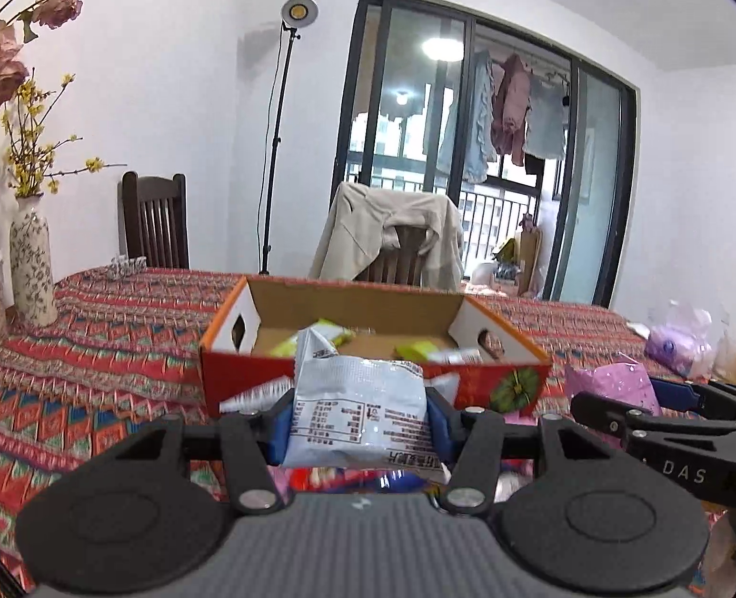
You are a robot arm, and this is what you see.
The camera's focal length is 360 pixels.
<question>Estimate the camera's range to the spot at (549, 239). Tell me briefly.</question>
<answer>Maybe 3.53 m.</answer>
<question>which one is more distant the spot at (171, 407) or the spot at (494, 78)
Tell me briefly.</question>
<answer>Looks like the spot at (494, 78).</answer>
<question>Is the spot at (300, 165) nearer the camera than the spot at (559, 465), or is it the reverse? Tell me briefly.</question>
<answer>It's the spot at (559, 465).</answer>
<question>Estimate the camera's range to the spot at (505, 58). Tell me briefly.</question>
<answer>2.44 m, roughly.</answer>
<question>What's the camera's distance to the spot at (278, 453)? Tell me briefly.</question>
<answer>I'd say 0.09 m.</answer>
